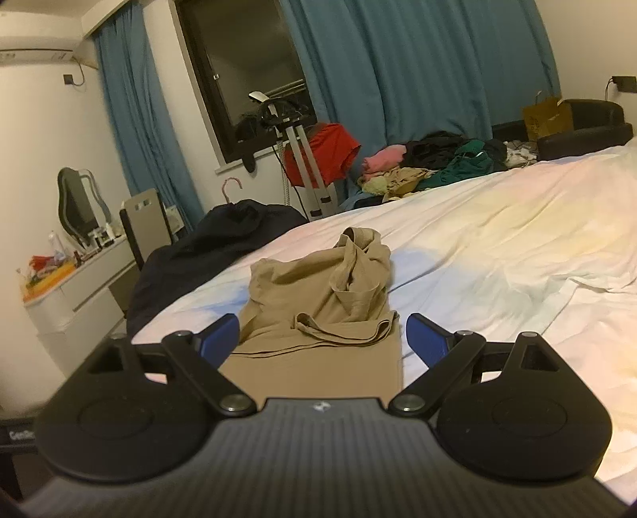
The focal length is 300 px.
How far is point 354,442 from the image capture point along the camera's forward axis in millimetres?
45

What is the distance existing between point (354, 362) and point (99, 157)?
6.918 ft

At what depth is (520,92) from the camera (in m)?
1.349

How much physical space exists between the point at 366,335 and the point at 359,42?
1593 millimetres

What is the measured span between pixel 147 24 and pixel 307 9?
1225mm

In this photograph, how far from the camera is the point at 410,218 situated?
0.593 metres

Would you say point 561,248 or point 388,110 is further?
point 388,110

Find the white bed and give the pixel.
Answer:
(498,255)

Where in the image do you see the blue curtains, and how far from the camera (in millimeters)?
[418, 68], 1370 millimeters

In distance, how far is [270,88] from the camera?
1.718m

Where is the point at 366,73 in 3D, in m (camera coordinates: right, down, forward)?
(0.236, -0.942, 1.402)

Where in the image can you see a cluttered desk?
(64, 279)

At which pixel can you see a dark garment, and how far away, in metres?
[215,247], 0.662 metres

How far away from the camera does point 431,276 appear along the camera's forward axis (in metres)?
0.423

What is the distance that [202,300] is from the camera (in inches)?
22.27

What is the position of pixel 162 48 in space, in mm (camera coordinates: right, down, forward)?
(-1114, -1377, 1480)

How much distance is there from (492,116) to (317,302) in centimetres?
168.7

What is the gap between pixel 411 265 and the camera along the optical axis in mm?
454

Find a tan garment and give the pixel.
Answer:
(323,303)

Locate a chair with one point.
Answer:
(145,227)

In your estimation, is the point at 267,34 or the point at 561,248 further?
the point at 267,34

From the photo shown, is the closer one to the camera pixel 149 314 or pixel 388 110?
pixel 149 314

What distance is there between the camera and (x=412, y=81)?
140.8cm
